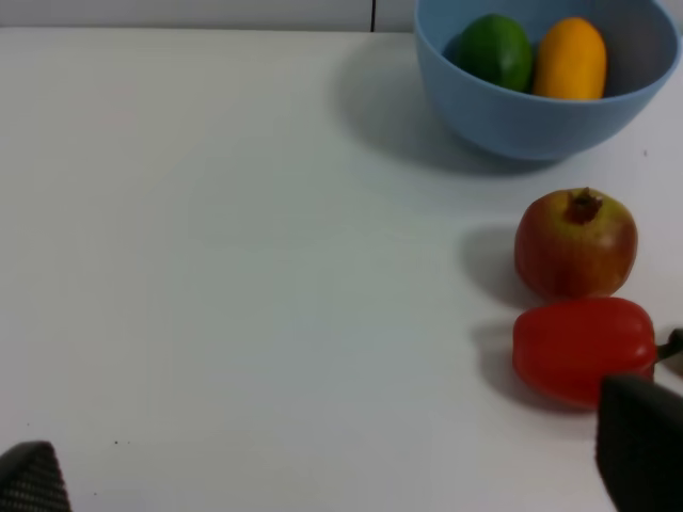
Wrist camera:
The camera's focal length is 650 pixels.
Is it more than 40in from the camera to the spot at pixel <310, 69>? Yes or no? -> no
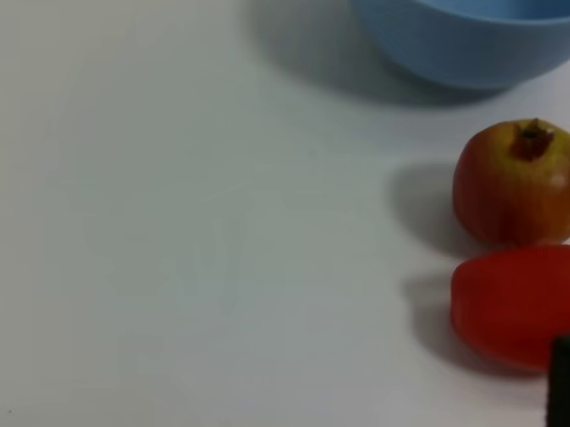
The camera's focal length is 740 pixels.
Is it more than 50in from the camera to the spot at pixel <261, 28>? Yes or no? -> no
